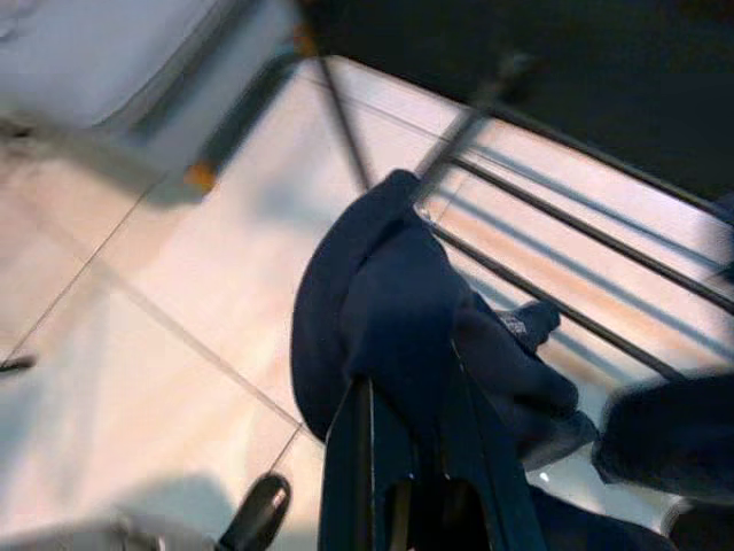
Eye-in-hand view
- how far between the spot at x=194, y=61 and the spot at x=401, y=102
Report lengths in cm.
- roughly 39.9 centimetres
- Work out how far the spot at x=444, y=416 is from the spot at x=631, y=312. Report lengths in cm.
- roughly 72.1 centimetres
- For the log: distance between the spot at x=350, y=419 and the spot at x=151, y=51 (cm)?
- roughly 71.3 centimetres
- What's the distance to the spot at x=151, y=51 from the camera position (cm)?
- roughly 63.9 centimetres
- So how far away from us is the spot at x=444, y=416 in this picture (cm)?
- roughly 7.9 centimetres
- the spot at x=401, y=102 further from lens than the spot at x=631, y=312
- yes
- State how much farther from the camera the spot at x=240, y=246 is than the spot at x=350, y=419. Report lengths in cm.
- roughly 79.7 centimetres
